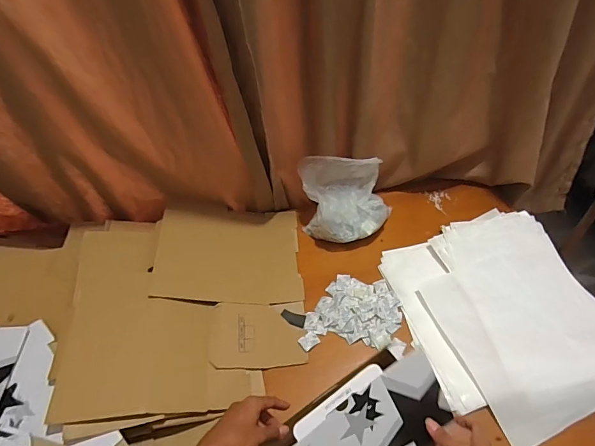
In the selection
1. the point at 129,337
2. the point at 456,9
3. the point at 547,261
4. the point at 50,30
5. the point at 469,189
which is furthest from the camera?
the point at 469,189

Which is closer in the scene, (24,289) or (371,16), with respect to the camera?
(371,16)

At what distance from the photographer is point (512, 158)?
2.843 ft

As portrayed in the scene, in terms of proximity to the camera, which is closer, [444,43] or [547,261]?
[444,43]

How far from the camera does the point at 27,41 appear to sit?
59.1 centimetres

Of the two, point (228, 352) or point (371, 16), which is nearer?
point (371, 16)

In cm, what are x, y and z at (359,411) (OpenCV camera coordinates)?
(8.5, 25.5, 51.2)

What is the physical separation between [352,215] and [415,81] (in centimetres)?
32.6

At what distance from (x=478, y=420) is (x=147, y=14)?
846mm

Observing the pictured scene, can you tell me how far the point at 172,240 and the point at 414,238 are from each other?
563 mm

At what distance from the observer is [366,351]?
75.5cm

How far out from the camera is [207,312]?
801mm

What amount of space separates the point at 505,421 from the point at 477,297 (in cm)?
23.9

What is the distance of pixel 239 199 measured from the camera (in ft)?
3.17

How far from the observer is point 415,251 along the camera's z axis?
875 mm

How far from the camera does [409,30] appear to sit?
0.70 metres

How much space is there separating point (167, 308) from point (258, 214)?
32.8cm

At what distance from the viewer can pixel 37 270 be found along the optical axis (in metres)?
0.84

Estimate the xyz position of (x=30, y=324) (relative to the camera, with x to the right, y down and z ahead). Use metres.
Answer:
(-0.470, 0.181, 0.743)

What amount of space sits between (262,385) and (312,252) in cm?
31.8

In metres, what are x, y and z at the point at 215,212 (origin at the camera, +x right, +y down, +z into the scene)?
(-0.200, -0.025, 0.986)

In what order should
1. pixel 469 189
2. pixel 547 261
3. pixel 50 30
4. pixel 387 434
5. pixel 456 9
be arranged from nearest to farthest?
pixel 387 434, pixel 50 30, pixel 456 9, pixel 547 261, pixel 469 189

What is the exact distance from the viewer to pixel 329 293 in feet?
2.76
